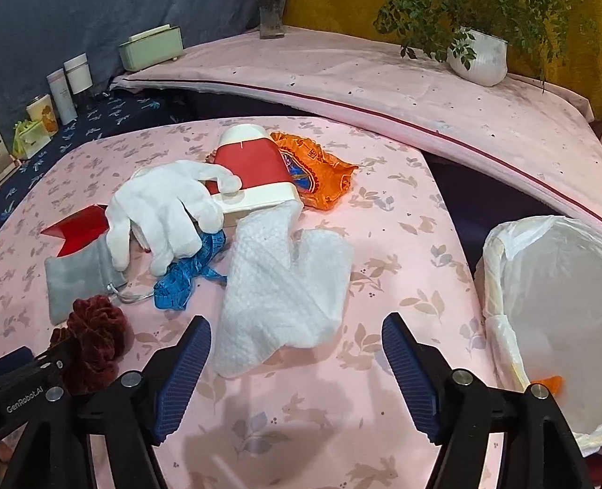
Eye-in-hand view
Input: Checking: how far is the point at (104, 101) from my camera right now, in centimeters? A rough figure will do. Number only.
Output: 74
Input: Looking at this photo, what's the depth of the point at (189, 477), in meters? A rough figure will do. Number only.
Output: 0.12
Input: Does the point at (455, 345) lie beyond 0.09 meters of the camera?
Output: yes
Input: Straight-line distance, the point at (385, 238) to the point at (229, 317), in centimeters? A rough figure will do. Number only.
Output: 15
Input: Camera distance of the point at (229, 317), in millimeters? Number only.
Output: 166
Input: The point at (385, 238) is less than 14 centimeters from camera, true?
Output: no
